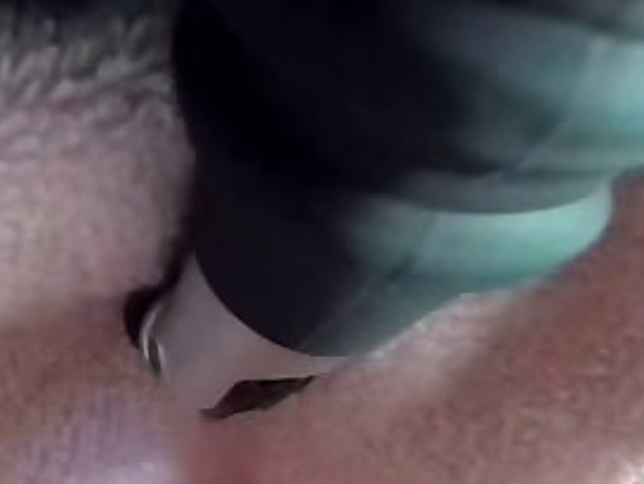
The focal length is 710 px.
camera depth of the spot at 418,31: 7.4 cm.
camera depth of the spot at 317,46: 7.6 cm.
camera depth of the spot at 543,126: 7.5 cm.
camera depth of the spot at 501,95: 7.5 cm.
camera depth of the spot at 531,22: 7.1 cm.
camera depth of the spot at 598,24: 6.9 cm.
